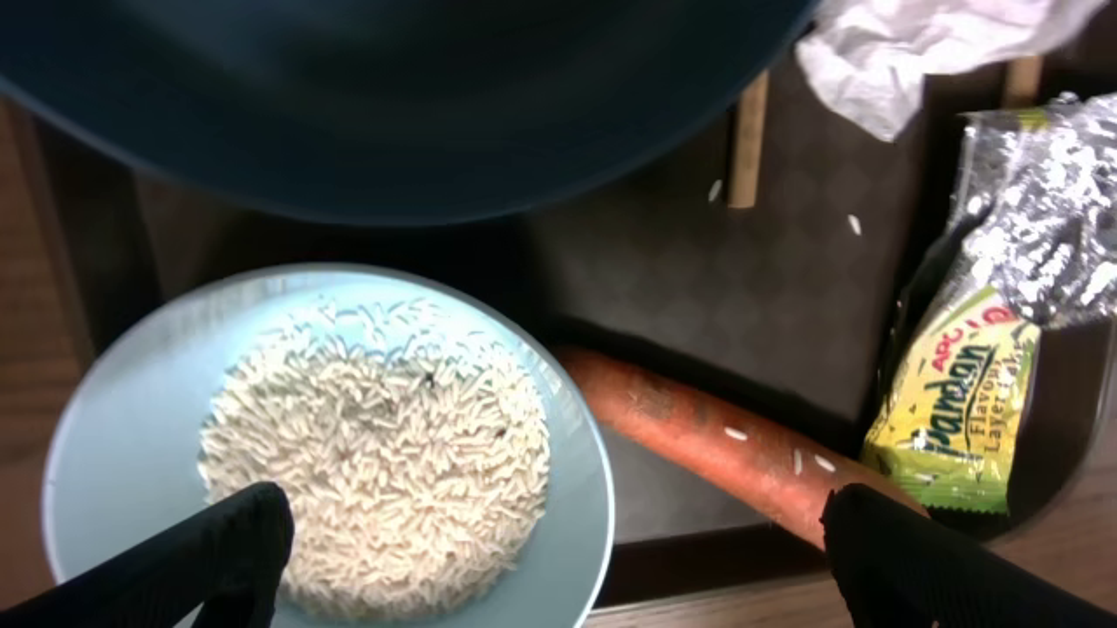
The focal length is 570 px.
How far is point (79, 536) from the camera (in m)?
0.12
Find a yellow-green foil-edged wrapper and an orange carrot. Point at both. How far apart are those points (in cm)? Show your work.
Yellow-green foil-edged wrapper: at (939, 442), depth ≈ 18.3 cm
Orange carrot: at (758, 459), depth ≈ 16.2 cm
Gap in the image plane ≈ 6.7 cm
Depth gap = 18.3 - 16.2 = 2.1 cm
Straight-line distance = sqrt(gap in the image plane^2 + depth gap^2) = sqrt(6.7^2 + 2.1^2) = 7.0 cm
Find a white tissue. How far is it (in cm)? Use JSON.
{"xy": [882, 42], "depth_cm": 14.4}
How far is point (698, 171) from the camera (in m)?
0.16
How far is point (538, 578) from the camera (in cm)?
15.6
